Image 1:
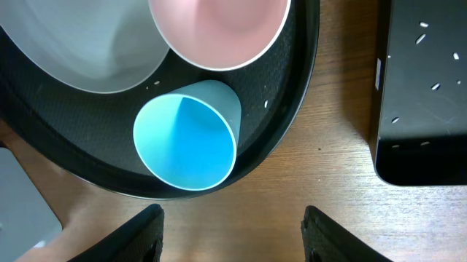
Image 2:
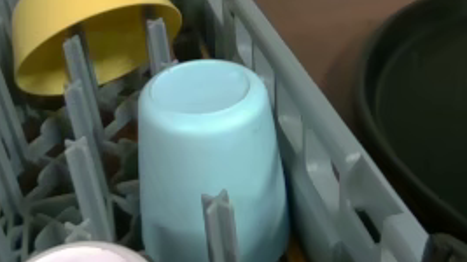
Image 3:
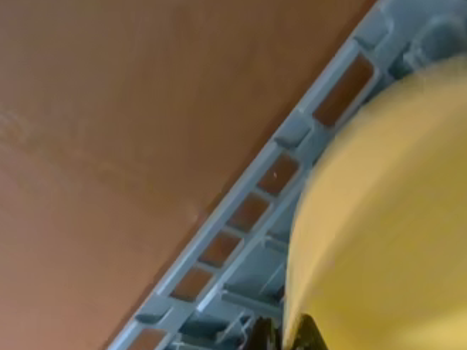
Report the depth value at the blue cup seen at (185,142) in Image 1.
The depth is 22.1 cm.
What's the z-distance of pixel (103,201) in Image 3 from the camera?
Looks like 52.0 cm.
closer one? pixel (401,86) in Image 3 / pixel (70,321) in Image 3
Closer: pixel (401,86) in Image 3
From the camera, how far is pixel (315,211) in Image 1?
The camera is 8.5 cm from pixel (315,211) in Image 1.
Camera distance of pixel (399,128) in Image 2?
Somewhere near 38.8 cm.
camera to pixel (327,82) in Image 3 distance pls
34.2 cm, roughly.
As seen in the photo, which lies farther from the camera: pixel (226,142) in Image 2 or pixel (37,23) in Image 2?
Pixel (37,23) in Image 2 lies farther out.
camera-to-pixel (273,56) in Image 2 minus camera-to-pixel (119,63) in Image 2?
Roughly -14.2 cm.
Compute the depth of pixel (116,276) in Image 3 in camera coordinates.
Looks like 56.4 cm.
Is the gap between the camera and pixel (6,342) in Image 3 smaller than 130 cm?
yes
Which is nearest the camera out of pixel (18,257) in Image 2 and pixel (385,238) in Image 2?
Pixel (385,238) in Image 2, by the look of it.
